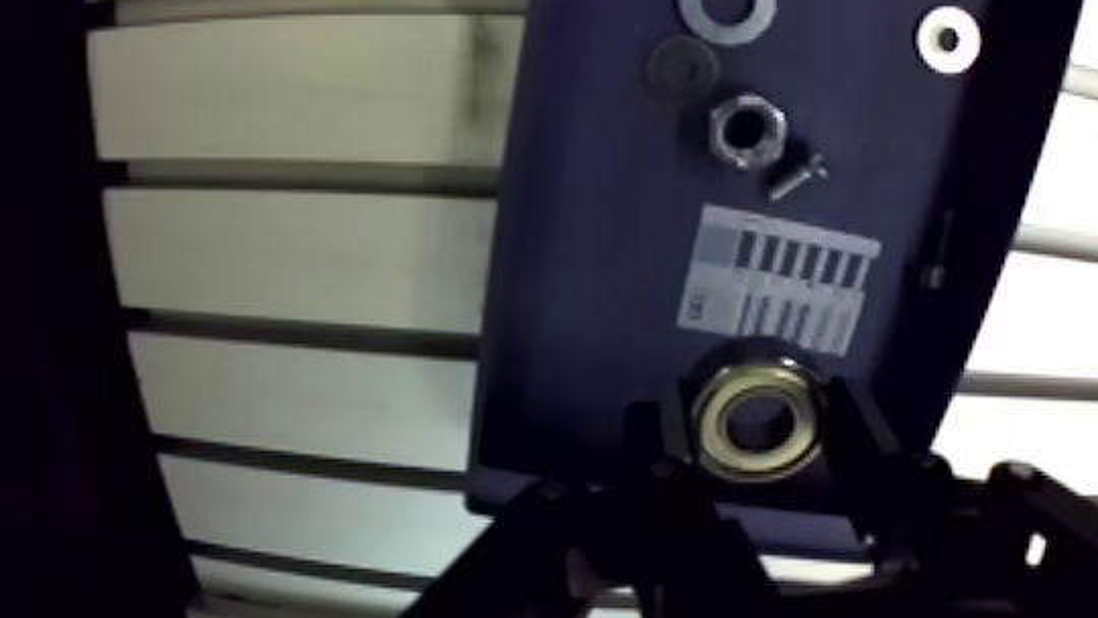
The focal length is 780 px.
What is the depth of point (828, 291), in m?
0.21
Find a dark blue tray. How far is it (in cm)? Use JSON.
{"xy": [598, 249], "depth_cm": 20.6}
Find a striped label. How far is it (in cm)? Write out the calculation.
Pixel: (779, 277)
Opposite edges: (689, 265), (863, 301)
Apparent size = √((863 − 689)² + (301 − 265)²) = 178 px
Real size ≈ 5.0 cm
Distance = focal length × real size / apparent size = 780 × 5.0 / 178 = 21.9 cm
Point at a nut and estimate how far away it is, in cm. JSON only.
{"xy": [751, 133], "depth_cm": 18.5}
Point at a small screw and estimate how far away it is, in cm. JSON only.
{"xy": [791, 177], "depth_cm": 19.0}
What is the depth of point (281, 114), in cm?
19.4
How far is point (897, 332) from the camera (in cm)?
21.3
